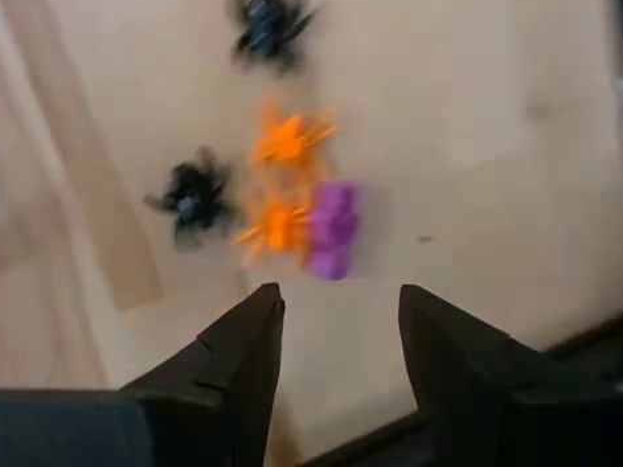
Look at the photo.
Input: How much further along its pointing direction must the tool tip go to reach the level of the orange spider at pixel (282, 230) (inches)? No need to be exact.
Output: 2in
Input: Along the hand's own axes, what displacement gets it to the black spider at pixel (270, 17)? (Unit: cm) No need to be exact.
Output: 2cm to the left, 7cm up, 7cm forward
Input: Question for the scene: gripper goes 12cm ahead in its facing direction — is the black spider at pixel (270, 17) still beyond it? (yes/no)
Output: no
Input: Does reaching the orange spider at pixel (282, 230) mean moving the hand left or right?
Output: left
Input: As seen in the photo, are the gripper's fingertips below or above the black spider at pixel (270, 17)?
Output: below
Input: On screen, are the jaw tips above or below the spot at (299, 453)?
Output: above
